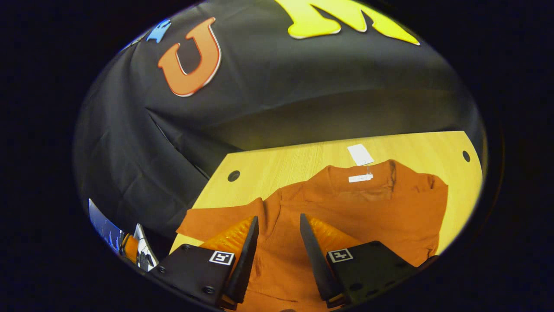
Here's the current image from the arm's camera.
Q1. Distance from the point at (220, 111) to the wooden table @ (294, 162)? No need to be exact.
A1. 0.30 meters

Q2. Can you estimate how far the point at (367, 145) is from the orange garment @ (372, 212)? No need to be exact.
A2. 0.24 meters

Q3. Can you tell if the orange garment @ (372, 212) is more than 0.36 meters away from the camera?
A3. no

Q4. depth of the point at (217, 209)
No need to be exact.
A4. 0.39 meters

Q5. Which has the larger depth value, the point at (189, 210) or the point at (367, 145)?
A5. the point at (189, 210)

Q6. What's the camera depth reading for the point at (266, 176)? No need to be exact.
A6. 0.42 meters

